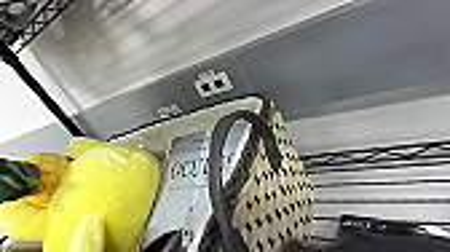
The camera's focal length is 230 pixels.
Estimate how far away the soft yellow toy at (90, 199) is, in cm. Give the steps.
True span ~ 12.8 cm
Edge pixels: (54, 193), (149, 209)
Apparent span = sqrt((149 - 54)**2 + (209 - 193)**2) = 96 px
Distance = focal length * true span / apparent span = 230 * 12.8 / 96 = 30.7 cm
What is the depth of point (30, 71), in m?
0.70
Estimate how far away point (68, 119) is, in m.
0.66
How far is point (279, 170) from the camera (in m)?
0.28
